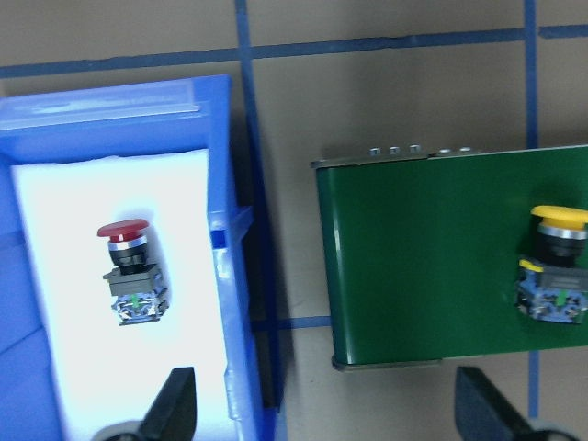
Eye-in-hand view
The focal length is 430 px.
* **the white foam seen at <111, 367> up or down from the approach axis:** down
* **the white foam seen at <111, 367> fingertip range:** 27.4 cm
